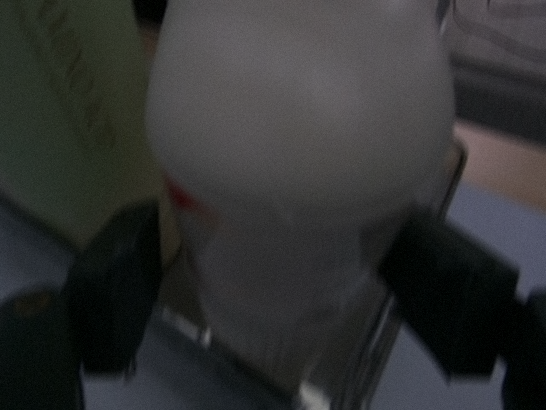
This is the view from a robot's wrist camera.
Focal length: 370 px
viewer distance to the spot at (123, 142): 14.0 centimeters
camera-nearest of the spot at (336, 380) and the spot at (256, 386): the spot at (256, 386)
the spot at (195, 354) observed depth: 17.5 centimeters
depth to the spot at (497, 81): 136.6 centimeters
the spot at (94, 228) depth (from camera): 16.2 centimeters
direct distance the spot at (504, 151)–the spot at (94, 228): 32.6 centimeters
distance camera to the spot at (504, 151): 32.9 centimeters
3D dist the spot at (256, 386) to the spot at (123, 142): 10.3 centimeters
